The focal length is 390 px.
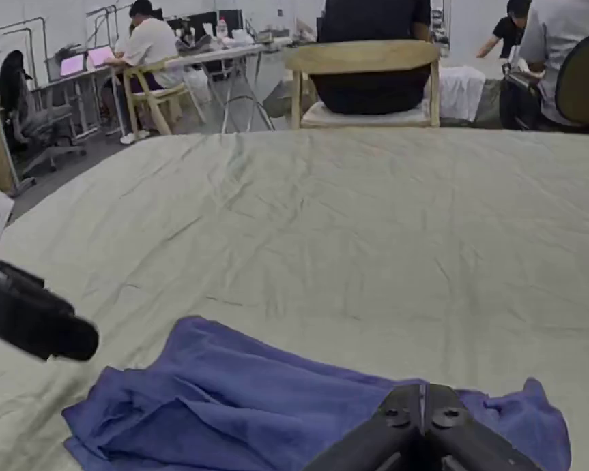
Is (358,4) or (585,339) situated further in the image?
(358,4)

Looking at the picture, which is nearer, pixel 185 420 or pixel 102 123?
pixel 185 420

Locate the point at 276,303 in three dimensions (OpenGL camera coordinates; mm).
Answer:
(-23, -78, -450)

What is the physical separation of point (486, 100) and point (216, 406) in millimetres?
1884

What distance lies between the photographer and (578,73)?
95.7 cm

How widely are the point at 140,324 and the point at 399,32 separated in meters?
1.167

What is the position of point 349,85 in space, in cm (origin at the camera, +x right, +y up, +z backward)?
(15.8, 48.9, -120.2)

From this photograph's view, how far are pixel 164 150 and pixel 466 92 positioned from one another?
1.430 meters

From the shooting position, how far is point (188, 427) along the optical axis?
314 mm

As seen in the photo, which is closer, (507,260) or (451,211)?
(507,260)

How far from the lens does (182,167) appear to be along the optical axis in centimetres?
93.7

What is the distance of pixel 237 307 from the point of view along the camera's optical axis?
18.03 inches

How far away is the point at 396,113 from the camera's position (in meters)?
1.282

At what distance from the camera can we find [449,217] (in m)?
0.544

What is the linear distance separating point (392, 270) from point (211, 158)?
642 millimetres

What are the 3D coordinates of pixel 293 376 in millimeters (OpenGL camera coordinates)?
(-6, -128, -344)

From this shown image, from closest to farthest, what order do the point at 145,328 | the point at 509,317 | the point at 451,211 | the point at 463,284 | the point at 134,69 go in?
the point at 509,317 → the point at 463,284 → the point at 145,328 → the point at 451,211 → the point at 134,69

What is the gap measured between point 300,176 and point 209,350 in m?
0.448

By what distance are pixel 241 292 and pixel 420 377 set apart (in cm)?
24.2

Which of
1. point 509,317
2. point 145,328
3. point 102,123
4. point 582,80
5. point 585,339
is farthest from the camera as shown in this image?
point 102,123

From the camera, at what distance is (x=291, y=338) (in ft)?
1.307

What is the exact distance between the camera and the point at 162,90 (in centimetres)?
313.5

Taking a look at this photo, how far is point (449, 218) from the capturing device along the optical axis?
0.540 meters
